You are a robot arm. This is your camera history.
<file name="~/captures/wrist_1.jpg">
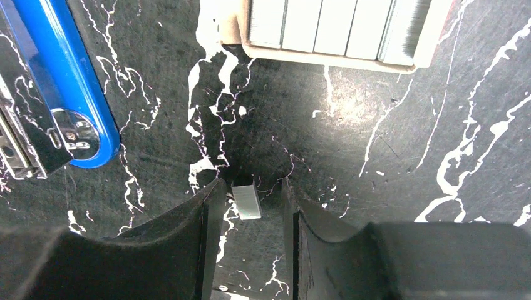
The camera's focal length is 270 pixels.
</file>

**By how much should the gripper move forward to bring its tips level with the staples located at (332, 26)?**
1 in

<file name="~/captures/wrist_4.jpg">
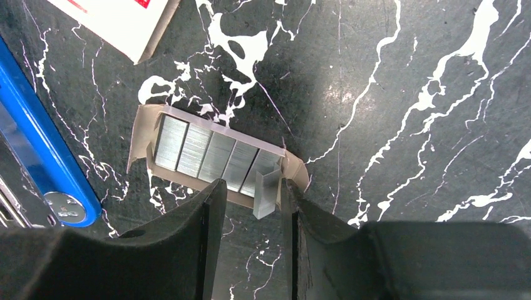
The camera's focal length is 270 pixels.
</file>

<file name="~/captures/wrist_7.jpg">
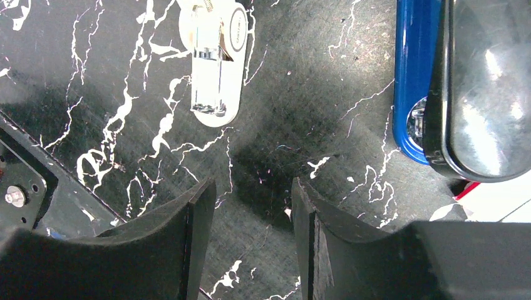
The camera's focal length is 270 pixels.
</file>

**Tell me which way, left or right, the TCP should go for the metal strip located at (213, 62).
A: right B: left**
B

